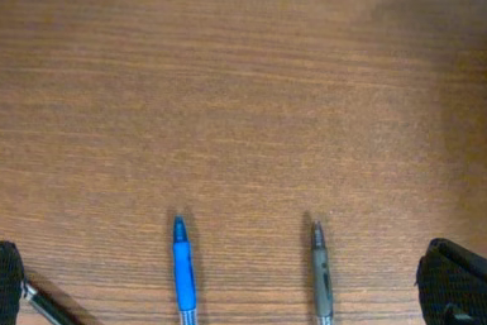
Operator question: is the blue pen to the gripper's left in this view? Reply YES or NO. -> YES
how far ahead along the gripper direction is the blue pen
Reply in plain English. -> The forward offset of the blue pen from the gripper's fingertips along the tool axis is 12.5 centimetres.
